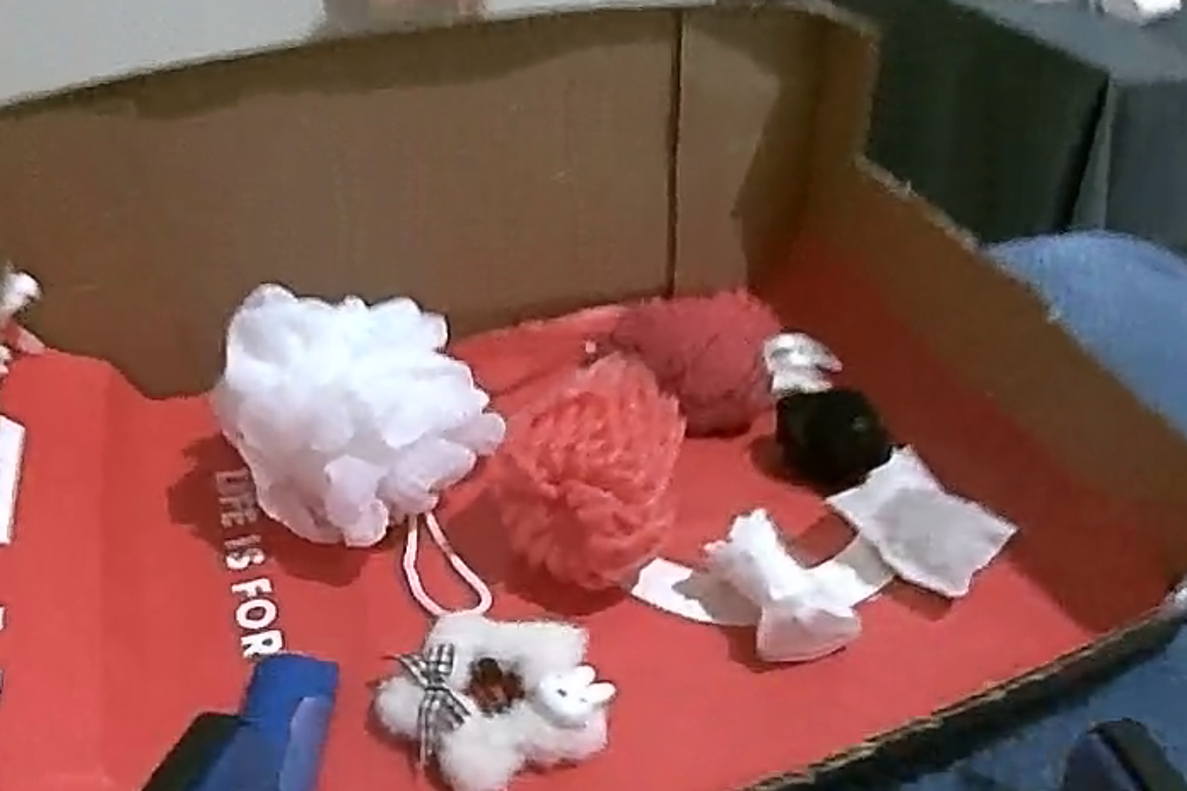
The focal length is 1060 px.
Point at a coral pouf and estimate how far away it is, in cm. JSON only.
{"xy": [588, 462], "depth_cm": 30.8}
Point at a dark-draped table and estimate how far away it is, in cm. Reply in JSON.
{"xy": [1186, 103], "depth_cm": 83.7}
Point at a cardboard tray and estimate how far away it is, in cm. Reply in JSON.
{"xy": [417, 154], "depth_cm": 38.9}
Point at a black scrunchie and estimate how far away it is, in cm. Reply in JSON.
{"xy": [830, 431], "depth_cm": 36.9}
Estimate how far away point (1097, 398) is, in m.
0.33
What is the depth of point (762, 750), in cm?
28.6
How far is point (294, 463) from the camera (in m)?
0.31
